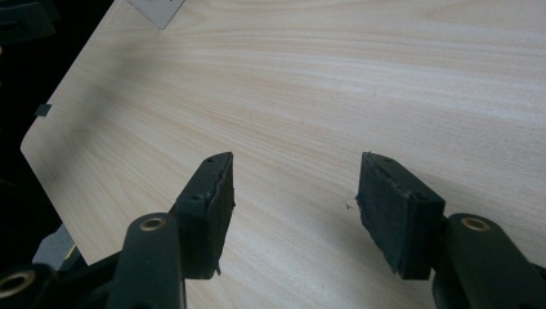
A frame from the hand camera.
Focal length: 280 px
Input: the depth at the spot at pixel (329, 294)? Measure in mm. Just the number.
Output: 122
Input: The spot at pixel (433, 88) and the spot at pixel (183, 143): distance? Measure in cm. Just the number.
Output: 17
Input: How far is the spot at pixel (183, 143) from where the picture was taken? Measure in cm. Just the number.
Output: 22
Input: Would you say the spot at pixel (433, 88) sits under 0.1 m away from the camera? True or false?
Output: false
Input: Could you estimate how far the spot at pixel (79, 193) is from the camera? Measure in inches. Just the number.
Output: 11
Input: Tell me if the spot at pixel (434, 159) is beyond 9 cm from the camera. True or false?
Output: true
